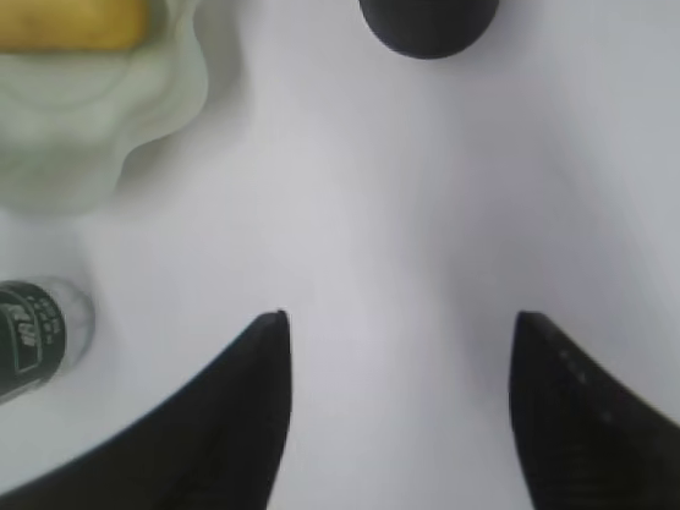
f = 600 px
From the gripper's perspective, how far above or below its aim is the pen holder at pixel <429, 3>?
A) up: 2.4 in
B) down: 2.4 in
A
Quick one: fingertip distance to the mango at pixel <62, 3>?
A) 10.6 in
B) 25.8 in
C) 16.6 in
D) 40.2 in
A
What is the forward (approach-axis) distance from the jaw tips to the pen holder at pixel <429, 3>?
A) 10.4 in
B) 5.9 in
C) 3.4 in
B
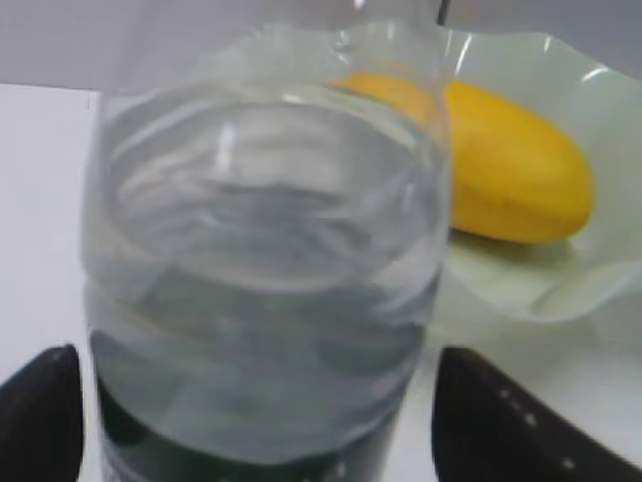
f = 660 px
From the gripper's perspective, how far above or below its aim is the plate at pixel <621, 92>?
up: 0.8 in
Quick one: fingertip distance to the mango?
A) 6.8 in
B) 4.1 in
C) 2.5 in
D) 11.2 in
A
What is the forward (approach-axis) distance from the jaw tips to the plate?
A) 14.7 in
B) 7.9 in
B
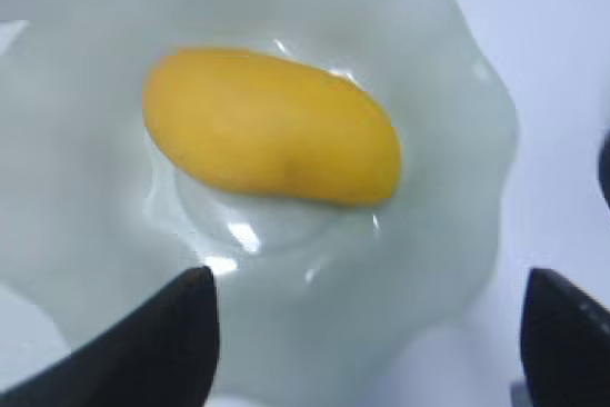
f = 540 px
Quick one: fingertip distance to the plate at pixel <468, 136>?
A) 9.9 in
B) 2.9 in
C) 5.4 in
D) 18.4 in
C
What is the forward (approach-axis) distance from the jaw tips to the mango?
A) 7.2 in
B) 1.3 in
C) 2.3 in
D) 4.1 in
D
